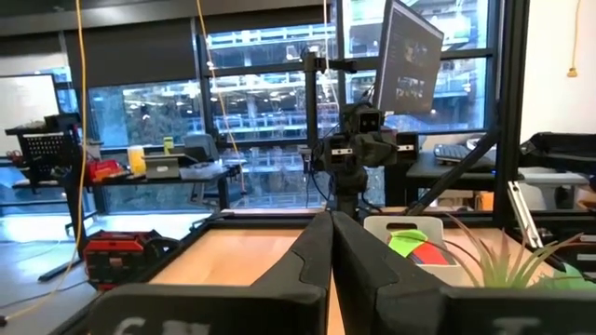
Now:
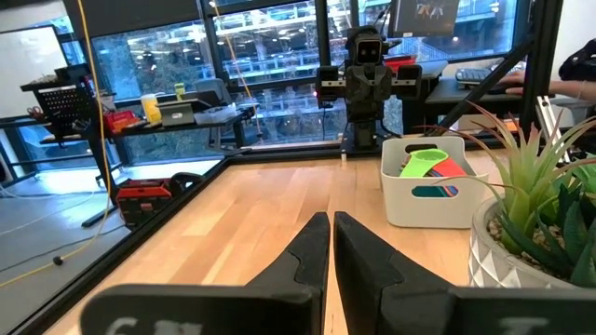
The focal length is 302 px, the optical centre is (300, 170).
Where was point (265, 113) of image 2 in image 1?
[251, 168]
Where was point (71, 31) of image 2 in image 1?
[69, 80]
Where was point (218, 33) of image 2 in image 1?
[212, 90]
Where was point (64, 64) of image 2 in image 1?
[55, 111]
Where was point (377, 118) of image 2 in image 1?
[361, 190]
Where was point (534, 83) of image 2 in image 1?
[504, 169]
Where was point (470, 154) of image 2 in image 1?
[449, 231]
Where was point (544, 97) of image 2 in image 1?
[514, 182]
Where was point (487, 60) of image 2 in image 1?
[463, 135]
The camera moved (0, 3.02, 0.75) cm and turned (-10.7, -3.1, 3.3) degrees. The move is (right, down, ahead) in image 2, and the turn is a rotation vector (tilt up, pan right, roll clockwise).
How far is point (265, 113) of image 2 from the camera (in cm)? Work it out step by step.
Match in image 1: (251, 168)
Lens distortion: small
Without the rotation = (251, 168) rotated by (10.7, 3.1, -3.3) degrees = (265, 114)
Disparity in y = 114 - 113 = 1 px, too small to triangulate
Estimated depth ≈ 353.4 cm
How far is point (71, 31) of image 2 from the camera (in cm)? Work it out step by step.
Match in image 1: (69, 80)
Lens distortion: small
Without the rotation = (69, 80) rotated by (10.7, 3.1, -3.3) degrees = (72, 33)
Disparity in y = 33 - 31 = 2 px, too small to triangulate
Estimated depth ≈ 327.6 cm
